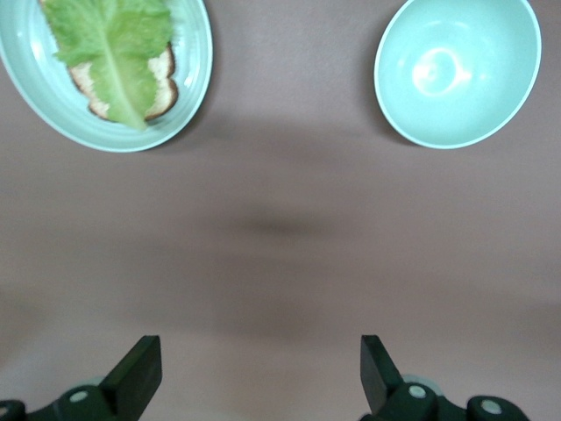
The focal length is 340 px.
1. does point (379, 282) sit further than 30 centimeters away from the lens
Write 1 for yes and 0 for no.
1
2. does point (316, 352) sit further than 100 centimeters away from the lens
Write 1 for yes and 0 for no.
0
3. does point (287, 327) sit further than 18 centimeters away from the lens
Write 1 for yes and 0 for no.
1
